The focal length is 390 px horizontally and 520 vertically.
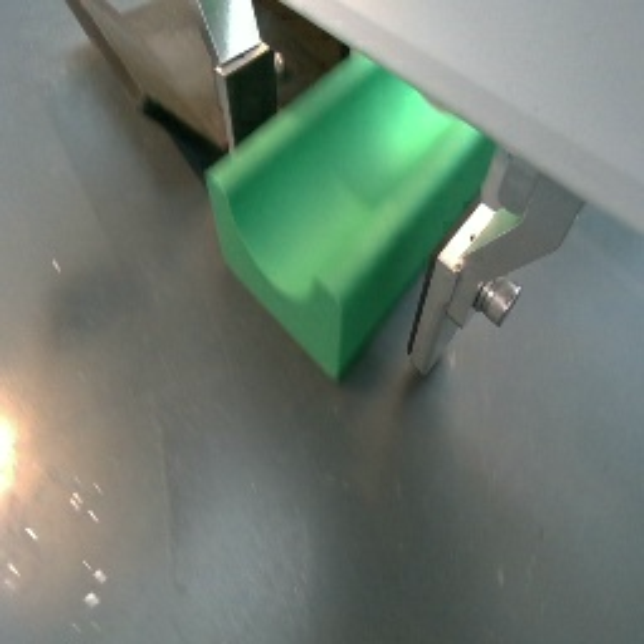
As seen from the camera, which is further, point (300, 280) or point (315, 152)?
point (315, 152)

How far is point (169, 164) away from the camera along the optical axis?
0.183 m

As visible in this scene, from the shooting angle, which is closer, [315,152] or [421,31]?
[421,31]

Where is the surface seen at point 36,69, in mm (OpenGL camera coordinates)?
(-156, 106, -218)

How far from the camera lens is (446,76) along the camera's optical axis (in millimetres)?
70

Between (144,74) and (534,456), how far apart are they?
0.184m

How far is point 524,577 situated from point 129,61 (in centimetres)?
19.7

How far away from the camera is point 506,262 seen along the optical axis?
3.82 inches

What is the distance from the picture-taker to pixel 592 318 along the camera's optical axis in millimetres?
145

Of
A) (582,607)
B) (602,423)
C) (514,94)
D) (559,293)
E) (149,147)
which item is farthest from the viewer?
(149,147)

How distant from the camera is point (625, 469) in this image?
12.1 centimetres

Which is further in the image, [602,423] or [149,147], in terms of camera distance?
[149,147]

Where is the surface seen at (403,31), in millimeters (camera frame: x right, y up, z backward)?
(17, 41, -73)

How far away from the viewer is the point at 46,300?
150 mm

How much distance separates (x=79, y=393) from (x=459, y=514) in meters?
0.127

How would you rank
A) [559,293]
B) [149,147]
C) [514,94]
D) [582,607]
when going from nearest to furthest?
[514,94] < [582,607] < [559,293] < [149,147]

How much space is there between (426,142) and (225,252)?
0.300 feet

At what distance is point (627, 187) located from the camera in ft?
0.182

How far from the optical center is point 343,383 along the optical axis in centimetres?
13.4

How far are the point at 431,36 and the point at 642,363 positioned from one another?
12.6 cm

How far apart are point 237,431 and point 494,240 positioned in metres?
0.087

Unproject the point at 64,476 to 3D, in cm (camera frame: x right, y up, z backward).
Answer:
(-7.8, -3.6, -12.1)

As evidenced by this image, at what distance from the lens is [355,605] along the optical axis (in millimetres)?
106
